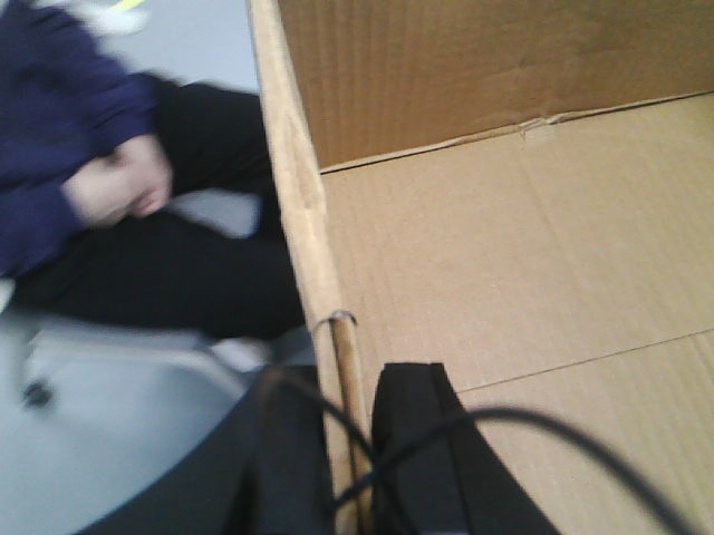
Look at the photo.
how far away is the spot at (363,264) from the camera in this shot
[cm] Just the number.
31

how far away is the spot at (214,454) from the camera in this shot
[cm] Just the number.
8

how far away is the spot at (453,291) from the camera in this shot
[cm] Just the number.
30

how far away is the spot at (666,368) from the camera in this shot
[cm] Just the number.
28

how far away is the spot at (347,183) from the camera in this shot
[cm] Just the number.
34

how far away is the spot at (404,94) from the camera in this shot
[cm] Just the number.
29

